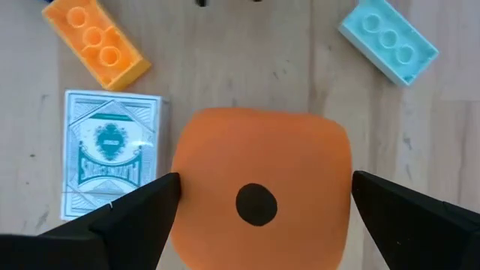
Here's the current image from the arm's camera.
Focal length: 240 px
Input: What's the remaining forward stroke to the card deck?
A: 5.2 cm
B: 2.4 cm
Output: A
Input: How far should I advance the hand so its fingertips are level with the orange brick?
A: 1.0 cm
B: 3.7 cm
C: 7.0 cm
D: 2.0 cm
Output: C
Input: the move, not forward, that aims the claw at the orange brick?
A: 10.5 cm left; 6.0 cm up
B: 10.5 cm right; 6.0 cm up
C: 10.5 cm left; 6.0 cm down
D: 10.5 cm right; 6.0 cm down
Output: A
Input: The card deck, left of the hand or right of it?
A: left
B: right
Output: A
